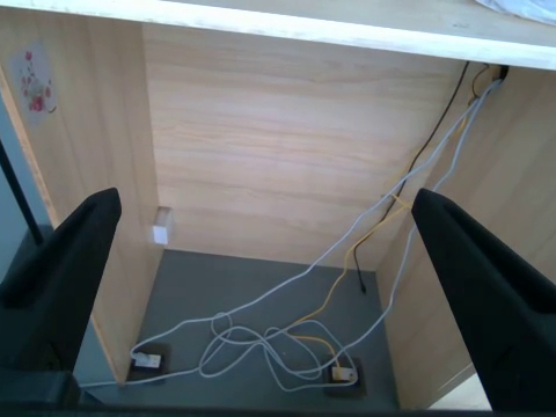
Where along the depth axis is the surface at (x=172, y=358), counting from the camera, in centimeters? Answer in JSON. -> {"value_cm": 102.7}
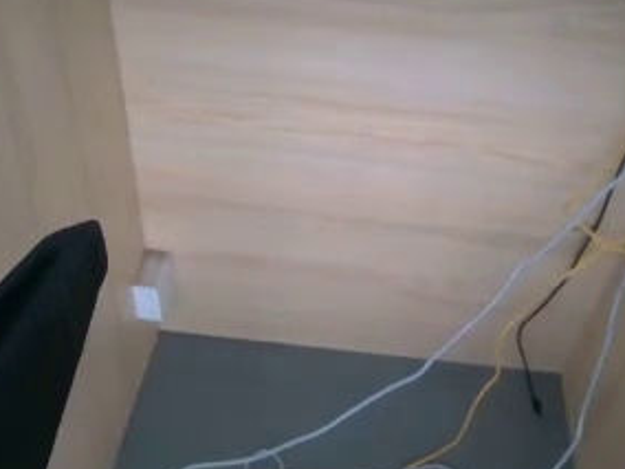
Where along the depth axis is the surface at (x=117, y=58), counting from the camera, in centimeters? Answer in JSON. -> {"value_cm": 93.0}
